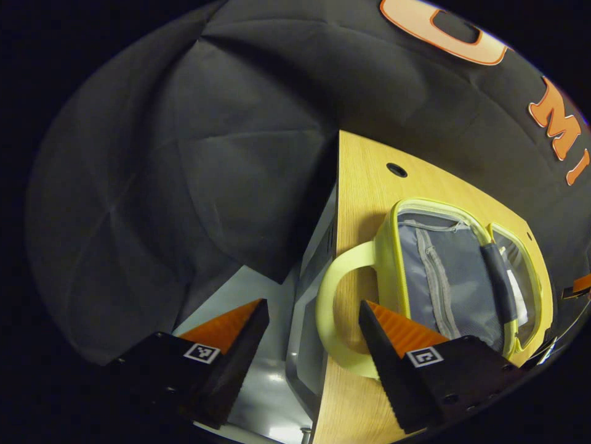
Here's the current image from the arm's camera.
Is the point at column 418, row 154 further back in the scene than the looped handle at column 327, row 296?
yes
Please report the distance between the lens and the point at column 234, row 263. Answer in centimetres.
88
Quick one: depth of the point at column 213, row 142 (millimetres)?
410
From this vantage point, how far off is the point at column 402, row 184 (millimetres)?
384
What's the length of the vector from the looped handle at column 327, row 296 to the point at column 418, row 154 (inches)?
21
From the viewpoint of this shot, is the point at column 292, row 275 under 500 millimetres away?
no
